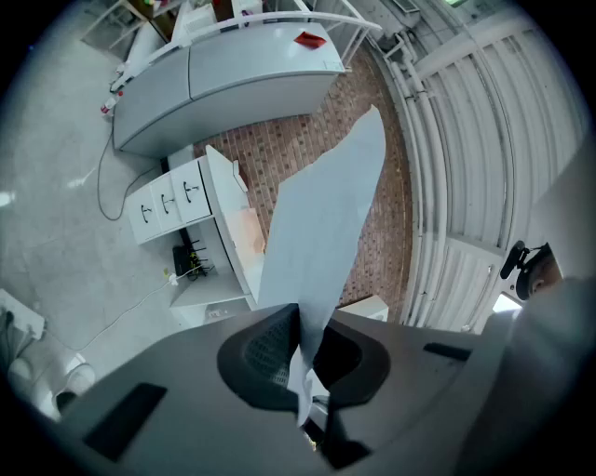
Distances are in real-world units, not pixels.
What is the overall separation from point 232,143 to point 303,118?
2.456 feet

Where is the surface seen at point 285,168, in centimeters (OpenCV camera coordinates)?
(-11.8, -66.8, 129.4)

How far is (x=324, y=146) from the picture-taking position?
1284 mm

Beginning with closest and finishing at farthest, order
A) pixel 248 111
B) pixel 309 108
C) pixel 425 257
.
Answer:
pixel 248 111, pixel 309 108, pixel 425 257

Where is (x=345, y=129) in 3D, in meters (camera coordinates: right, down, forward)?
(0.510, -1.155, 1.256)

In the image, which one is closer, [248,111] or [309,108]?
[248,111]

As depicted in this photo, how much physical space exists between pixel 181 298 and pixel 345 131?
7.608ft

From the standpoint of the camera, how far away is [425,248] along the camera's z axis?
1585 mm

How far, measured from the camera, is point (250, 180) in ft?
4.192

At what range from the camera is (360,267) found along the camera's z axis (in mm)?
1728

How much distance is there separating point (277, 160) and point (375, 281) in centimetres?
199.9

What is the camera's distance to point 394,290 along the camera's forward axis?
6.436ft

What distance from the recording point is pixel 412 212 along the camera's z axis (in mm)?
1640

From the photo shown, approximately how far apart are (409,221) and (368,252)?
78.1 cm

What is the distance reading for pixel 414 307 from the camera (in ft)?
6.167

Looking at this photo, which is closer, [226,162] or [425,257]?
[226,162]

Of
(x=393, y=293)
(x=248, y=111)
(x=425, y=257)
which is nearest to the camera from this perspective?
(x=248, y=111)

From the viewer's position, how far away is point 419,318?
6.052 feet

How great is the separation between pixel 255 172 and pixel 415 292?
2.896 metres

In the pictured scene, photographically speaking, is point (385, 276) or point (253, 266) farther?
point (385, 276)

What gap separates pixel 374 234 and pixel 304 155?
4.063 ft

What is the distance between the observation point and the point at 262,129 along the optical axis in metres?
1.158

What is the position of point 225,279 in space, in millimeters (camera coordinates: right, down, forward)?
(-664, 396, 1196)
